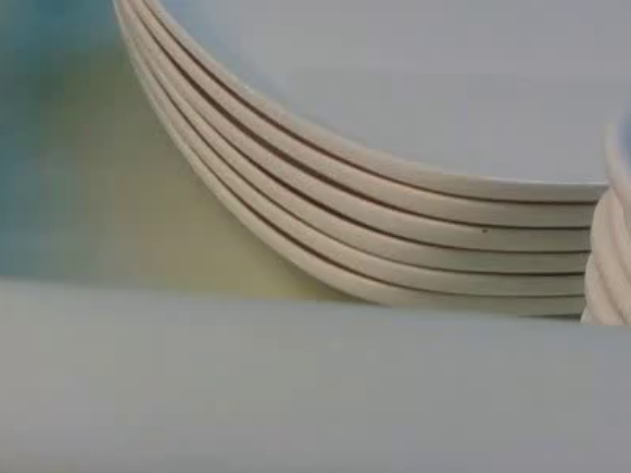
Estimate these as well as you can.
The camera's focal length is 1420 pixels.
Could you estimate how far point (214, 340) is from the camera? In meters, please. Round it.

~0.14 m

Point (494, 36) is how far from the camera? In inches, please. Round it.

~18 in

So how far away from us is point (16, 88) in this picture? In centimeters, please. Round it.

~51 cm

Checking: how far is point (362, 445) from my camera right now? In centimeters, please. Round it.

~13 cm

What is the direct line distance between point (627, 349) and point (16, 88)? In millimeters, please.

~396 mm

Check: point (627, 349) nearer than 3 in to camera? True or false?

false

